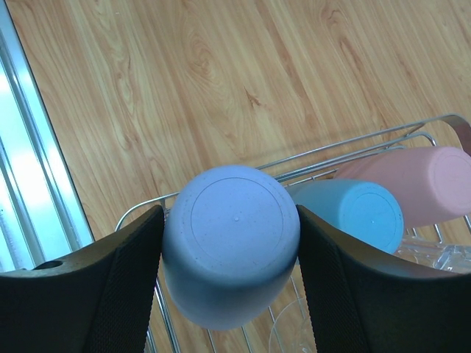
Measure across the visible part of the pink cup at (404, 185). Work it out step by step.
Physical span ≈ 6.3 cm
Edge pixels: (400, 150), (410, 227)
Apparent span = √((410 - 400)² + (227 - 150)²) = 78 px
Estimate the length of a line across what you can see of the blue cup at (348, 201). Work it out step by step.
Physical span ≈ 7.5 cm
Edge pixels: (309, 182), (403, 229)
Apparent span = √((403 - 309)² + (229 - 182)²) = 105 px
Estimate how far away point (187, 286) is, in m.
0.12
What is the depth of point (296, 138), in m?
0.33
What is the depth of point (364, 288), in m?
0.07
